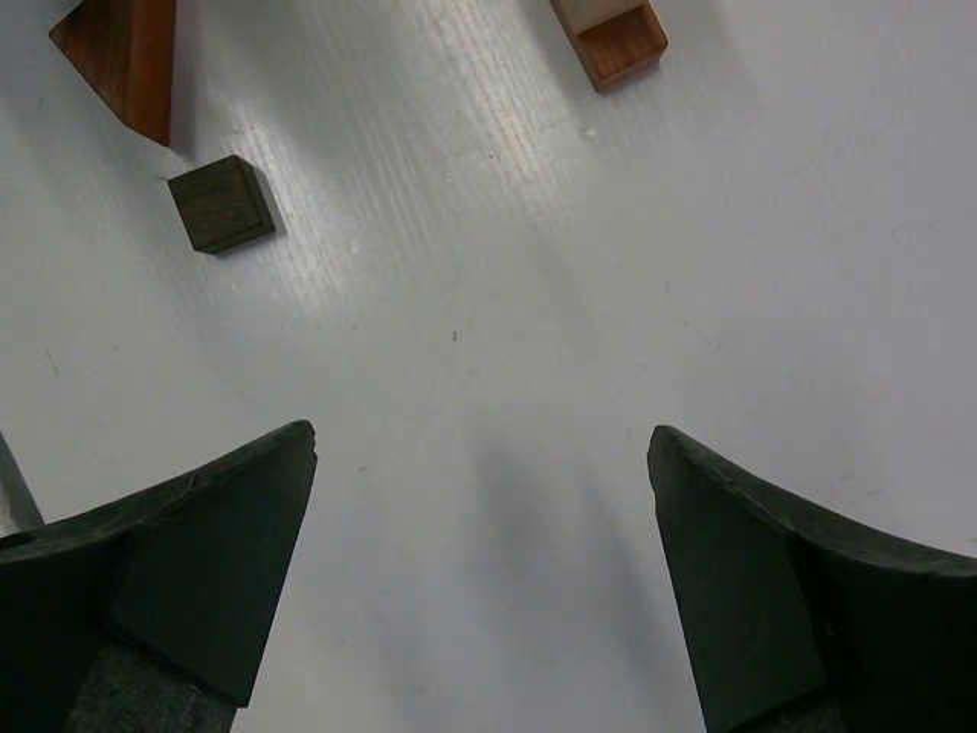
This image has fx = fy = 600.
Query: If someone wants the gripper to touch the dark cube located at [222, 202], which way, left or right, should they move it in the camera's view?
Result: left
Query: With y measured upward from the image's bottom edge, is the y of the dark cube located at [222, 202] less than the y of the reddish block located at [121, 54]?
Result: yes
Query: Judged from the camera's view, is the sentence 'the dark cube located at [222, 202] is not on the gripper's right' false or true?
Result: true
